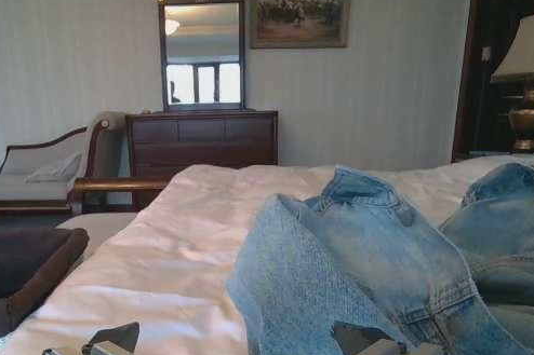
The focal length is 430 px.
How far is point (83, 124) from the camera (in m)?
3.686
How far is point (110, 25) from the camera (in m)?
3.465
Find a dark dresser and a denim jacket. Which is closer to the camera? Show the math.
Dark dresser: at (168, 141), depth ≈ 325.0 cm
Denim jacket: at (505, 254), depth ≈ 58.5 cm
Comparison: 58.5 < 325.0
Closer to the camera: denim jacket
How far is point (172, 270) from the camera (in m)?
0.594
